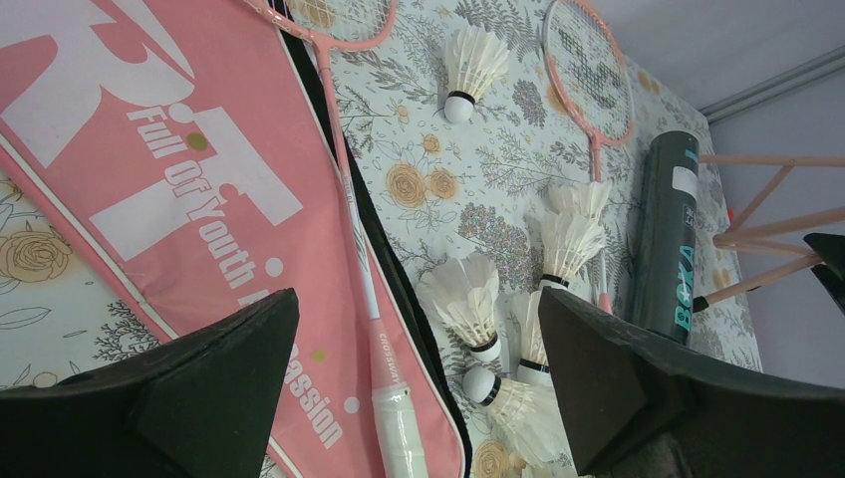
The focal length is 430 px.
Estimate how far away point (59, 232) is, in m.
0.217
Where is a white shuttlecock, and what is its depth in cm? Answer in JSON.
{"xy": [476, 50], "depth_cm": 38.7}
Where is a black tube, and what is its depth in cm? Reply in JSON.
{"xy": [664, 258], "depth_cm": 49.9}
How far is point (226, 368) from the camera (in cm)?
9.6
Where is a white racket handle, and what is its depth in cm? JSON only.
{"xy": [400, 442], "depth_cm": 25.7}
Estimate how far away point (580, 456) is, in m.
0.112
